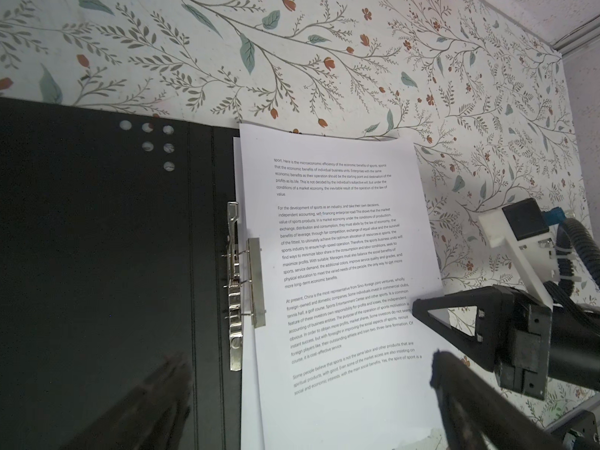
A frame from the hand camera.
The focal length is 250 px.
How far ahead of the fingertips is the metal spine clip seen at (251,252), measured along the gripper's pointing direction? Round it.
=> 11 cm
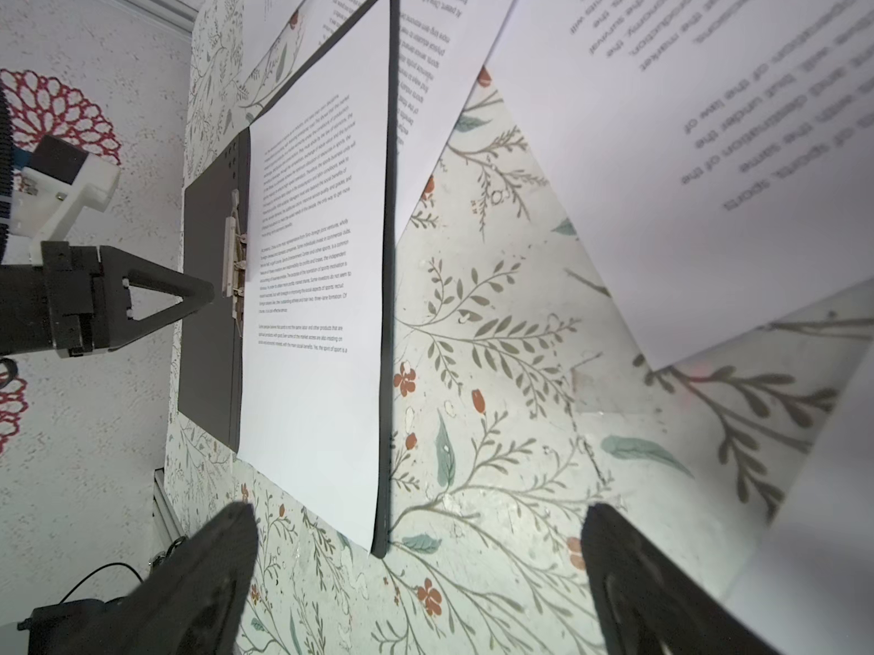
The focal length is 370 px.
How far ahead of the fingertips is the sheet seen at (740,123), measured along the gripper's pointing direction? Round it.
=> 5 cm
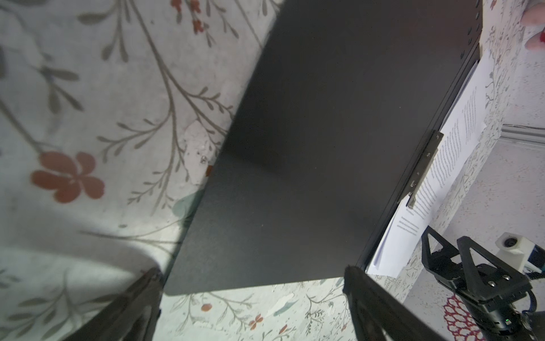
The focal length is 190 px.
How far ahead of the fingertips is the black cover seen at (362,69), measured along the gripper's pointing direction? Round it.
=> 8 cm
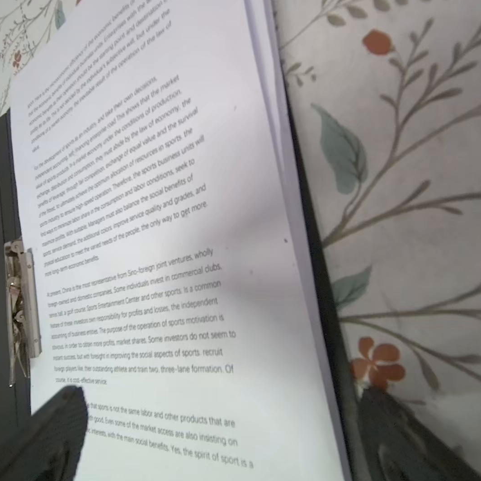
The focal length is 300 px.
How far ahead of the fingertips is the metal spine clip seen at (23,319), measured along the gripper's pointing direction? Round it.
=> 11 cm
